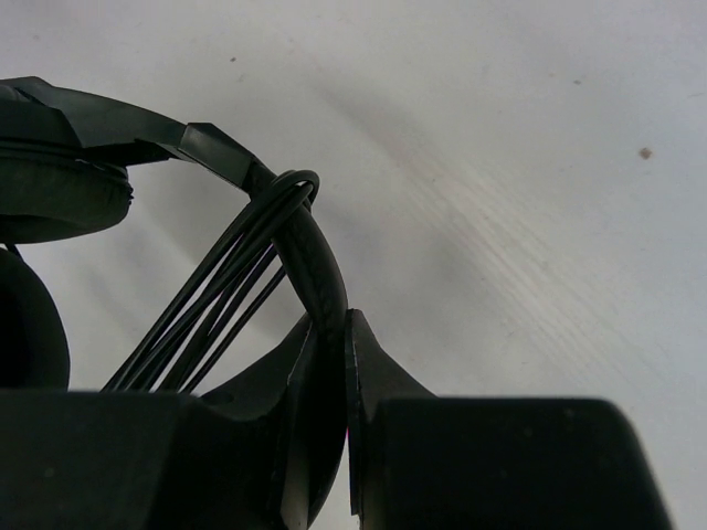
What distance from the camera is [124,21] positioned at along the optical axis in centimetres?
30.4

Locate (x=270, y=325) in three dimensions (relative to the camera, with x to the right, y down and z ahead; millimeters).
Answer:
(-58, 37, 299)

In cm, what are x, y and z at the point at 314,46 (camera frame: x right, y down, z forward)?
(-2.6, -14.5, 27.8)

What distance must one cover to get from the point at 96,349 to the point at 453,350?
0.27 m

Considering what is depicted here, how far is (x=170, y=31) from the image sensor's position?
0.975 ft

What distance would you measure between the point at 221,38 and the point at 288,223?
0.761 ft

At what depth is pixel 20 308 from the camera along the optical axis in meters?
0.16

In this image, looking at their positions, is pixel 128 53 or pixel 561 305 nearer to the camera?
pixel 561 305

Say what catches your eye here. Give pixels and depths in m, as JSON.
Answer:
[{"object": "earcup", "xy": [55, 199], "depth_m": 0.128}, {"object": "headband", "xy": [315, 260], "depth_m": 0.122}]

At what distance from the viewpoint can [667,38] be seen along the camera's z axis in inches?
9.35

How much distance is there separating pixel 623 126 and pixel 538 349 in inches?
5.46

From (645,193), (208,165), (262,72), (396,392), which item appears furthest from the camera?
(262,72)

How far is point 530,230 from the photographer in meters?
0.26

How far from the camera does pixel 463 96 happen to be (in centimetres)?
26.2

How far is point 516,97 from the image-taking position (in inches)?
10.07

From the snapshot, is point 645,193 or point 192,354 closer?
point 192,354

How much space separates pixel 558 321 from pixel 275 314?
18.1cm

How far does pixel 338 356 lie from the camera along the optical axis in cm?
12.0
